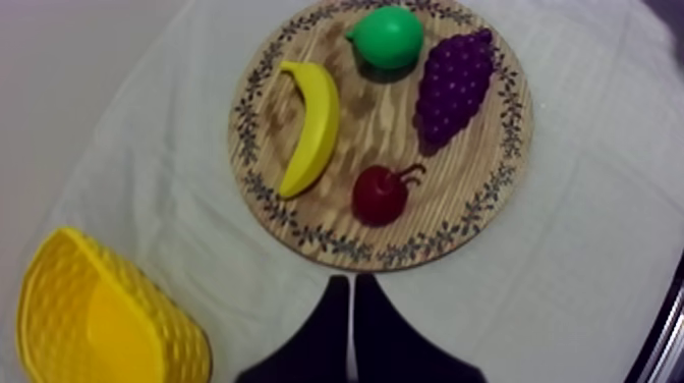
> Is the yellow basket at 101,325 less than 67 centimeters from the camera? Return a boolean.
true
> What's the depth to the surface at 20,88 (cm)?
38 centimeters, roughly.
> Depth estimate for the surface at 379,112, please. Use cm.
Roughly 41 centimeters from the viewpoint.
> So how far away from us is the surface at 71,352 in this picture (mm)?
The depth is 372 millimeters.
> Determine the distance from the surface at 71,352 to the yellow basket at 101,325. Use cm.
Best guess: 6 centimeters.
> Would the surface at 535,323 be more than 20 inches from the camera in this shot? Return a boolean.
false
